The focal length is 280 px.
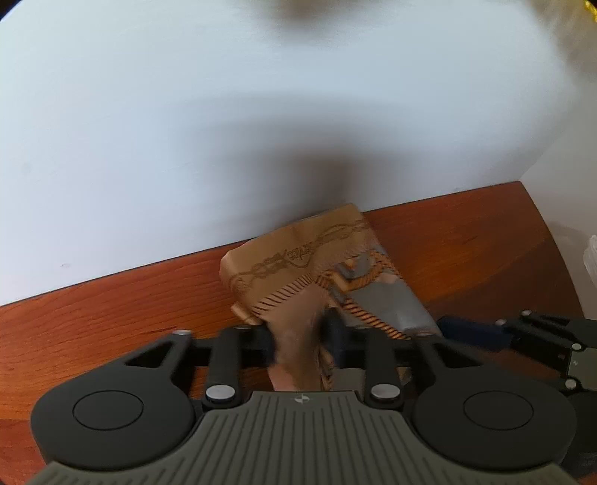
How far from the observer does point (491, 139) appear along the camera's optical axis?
0.771 ft

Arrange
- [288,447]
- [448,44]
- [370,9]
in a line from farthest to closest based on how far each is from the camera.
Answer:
1. [448,44]
2. [370,9]
3. [288,447]

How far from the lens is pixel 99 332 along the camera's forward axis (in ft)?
0.577

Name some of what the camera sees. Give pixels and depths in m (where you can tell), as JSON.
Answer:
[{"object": "folded scarf", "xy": [299, 257]}, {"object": "wooden table", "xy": [112, 317], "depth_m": 0.184}]

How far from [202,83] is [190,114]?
0.019m

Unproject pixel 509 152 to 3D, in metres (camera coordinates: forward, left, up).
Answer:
(0.273, -0.264, 0.120)

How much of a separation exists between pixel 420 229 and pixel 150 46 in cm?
27.1

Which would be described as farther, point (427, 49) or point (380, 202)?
point (380, 202)

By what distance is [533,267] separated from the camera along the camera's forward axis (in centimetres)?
28.5

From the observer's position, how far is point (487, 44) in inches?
4.93

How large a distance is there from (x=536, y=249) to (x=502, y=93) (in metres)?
0.251

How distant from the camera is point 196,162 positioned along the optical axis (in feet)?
0.490

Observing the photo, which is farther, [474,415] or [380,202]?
[380,202]

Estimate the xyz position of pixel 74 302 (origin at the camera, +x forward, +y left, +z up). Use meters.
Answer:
(0.179, 0.200, -0.049)

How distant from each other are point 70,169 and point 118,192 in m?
0.036

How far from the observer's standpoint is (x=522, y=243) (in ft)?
0.987

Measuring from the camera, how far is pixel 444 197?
0.987 feet

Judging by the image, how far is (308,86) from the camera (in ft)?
0.430
